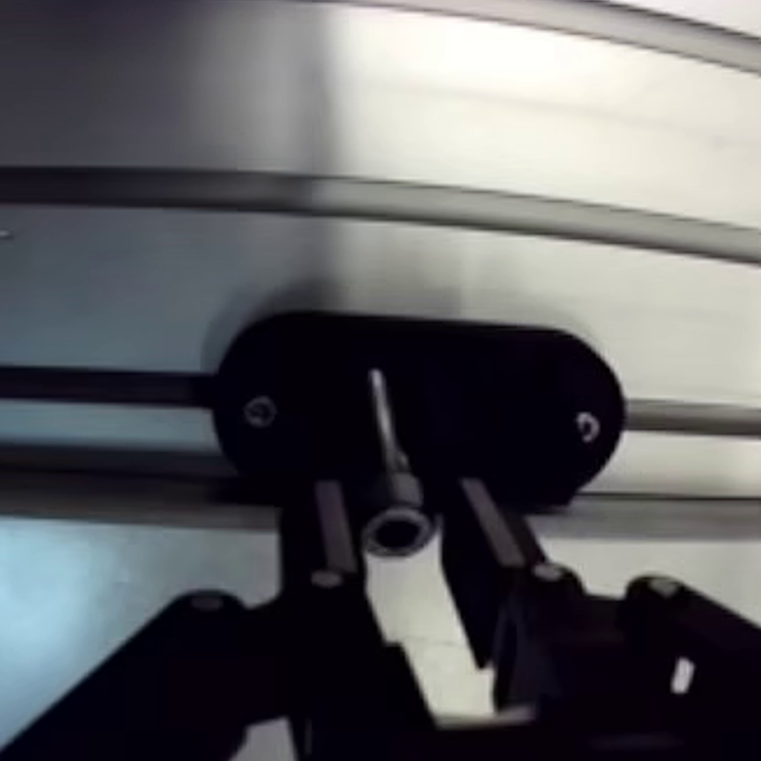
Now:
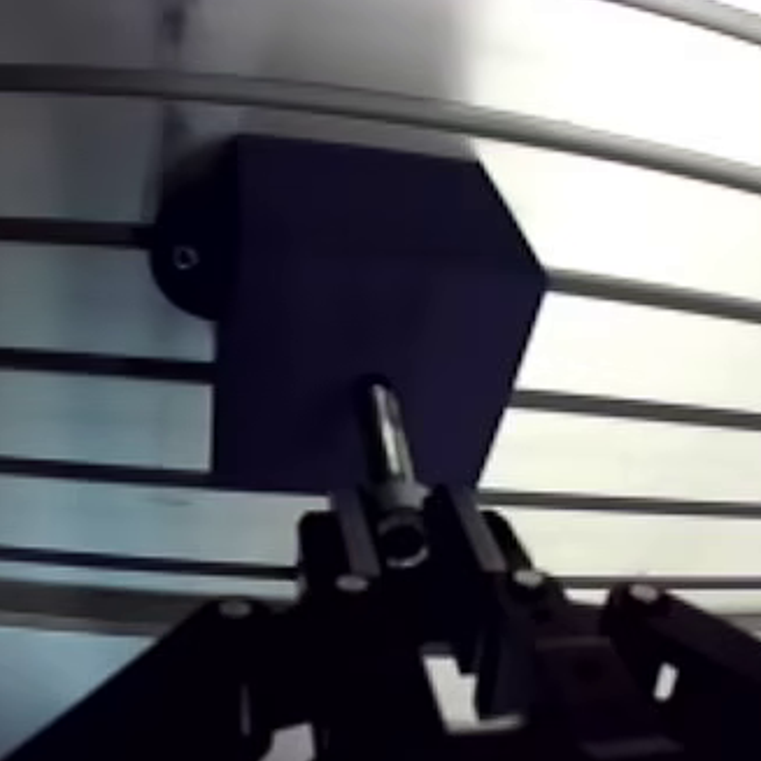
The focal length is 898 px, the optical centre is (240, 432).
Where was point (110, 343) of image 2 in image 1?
out of view
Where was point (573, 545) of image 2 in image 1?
[668, 331]
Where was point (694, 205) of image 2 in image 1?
out of view
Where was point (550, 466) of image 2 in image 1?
[602, 149]
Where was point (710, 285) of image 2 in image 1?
out of view
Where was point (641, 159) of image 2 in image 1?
out of view
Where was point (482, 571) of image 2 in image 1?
on the gripper
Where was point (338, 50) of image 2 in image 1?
out of view
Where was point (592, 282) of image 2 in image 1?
out of view
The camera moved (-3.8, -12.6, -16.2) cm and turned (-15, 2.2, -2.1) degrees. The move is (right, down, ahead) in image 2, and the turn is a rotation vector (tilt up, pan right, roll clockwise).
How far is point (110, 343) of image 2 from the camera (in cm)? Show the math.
Match in image 1: out of view, so can't triangulate
Depth ≈ 29.4 cm
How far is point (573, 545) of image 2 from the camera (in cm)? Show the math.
Match in image 1: (668, 331)
Lens distortion: too large to triangulate
Depth ≈ 36.4 cm
